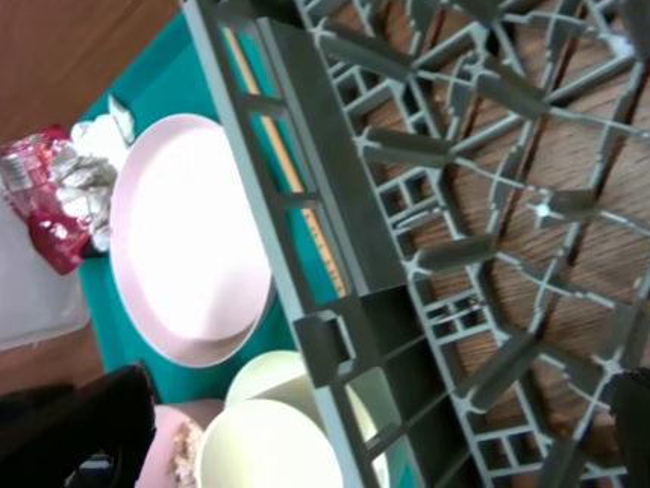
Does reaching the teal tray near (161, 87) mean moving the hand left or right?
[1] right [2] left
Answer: 2
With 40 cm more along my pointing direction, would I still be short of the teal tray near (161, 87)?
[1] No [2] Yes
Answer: 1
